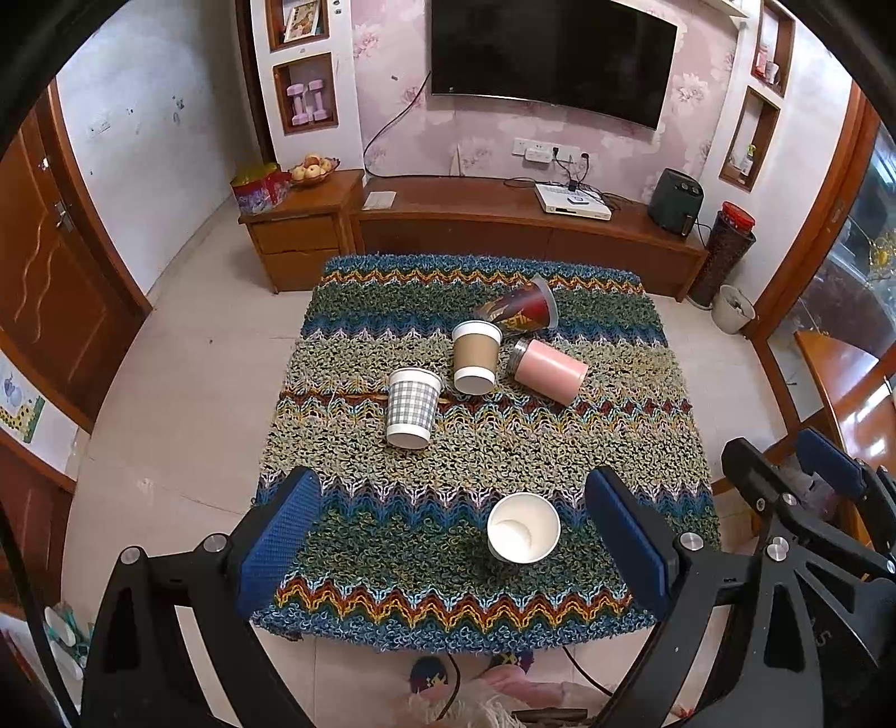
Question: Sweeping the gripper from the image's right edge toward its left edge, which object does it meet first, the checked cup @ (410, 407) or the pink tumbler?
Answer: The pink tumbler.

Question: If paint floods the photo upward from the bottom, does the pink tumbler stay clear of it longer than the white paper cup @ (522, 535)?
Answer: Yes.

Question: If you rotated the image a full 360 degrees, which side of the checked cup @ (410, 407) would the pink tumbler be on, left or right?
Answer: Right.

